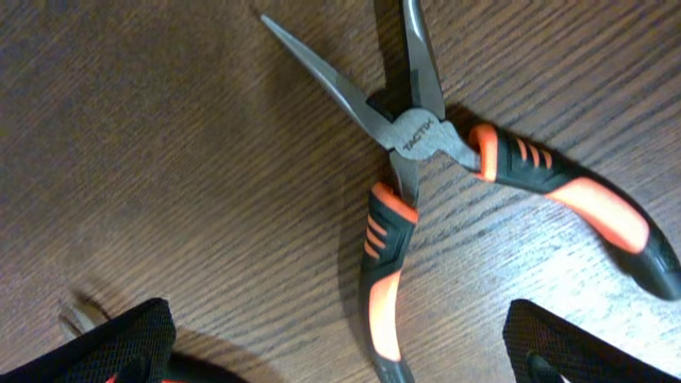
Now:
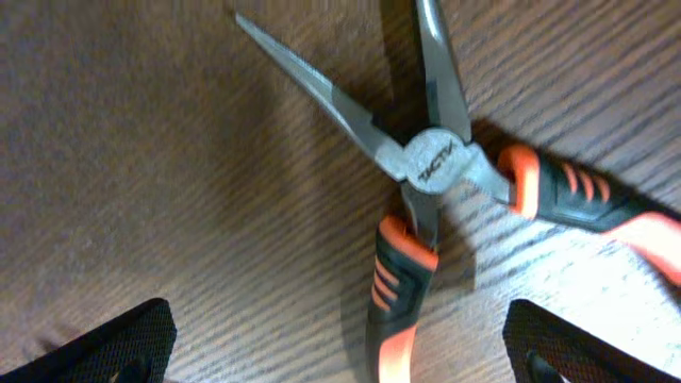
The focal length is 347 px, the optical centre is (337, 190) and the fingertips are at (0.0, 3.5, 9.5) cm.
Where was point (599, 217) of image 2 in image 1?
[543, 181]
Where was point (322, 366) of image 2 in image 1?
[321, 316]
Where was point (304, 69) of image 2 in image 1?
[315, 59]
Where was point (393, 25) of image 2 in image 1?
[385, 26]
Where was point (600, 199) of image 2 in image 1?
[544, 167]
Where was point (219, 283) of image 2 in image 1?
[235, 241]
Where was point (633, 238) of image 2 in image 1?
[571, 199]
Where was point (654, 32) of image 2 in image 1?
[588, 38]
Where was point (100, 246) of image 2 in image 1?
[134, 207]
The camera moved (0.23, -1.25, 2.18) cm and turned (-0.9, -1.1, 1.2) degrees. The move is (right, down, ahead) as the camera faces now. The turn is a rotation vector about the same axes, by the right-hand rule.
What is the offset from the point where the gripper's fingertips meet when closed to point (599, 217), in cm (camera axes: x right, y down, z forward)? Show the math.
Same point in image 1: (543, 181)
Lens distortion: small
Corrected for the turn = (543, 181) rotated by (0.9, 1.1, -1.2) degrees = (552, 171)
Disparity in x = 552 - 599 = -47 px
Pixels from centre = 552 - 337 = 215 px
Depth = (focal length × move right - pixels from centre × move ahead) / disparity = (347 × 0.23 - 215 × 2.18) / (-47) = (79.81 - 468.7) / (-47) = -388.89 / (-47) = 8.3 cm
Right of the camera ≈ 6.4 cm
Down from the camera ≈ 0.7 cm
Offset = (right, down, depth) - fingertips = (6.4, 0.7, 8.3) - (0.0, 3.5, 9.5) = (6.4, -2.8, -1.2) cm
Is that point where the fingertips would close? no
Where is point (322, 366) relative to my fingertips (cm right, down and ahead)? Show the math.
Same point in image 1: (321, 316)
Lens distortion: small
Corrected for the turn = (321, 316) rotated by (0.9, 1.1, -1.2) degrees = (330, 310)
Disparity in y = 310 - 366 = -56 px
Pixels from centre = 310 - 190 = 120 px
Depth = (focal length × move down - pixels from centre × move ahead) / disparity = (347 × (-1.25) - 120 × 2.18) / (-56) = (-433.75 - 261.6) / (-56) = -695.35 / (-56) = 12.4 cm
Right of the camera = (x - centre x) × depth / focal length = (322 - 337) × 12.4 / 347 = -0.5 cm
Down from the camera = (y - centre y) × depth / focal length = (366 - 190) × 12.4 / 347 = 6.3 cm
Offset = (right, down, depth) - fingertips = (-0.5, 6.3, 12.4) - (0.0, 3.5, 9.5) = (-0.5, 2.8, 2.9) cm
Is that point where the fingertips would close? no
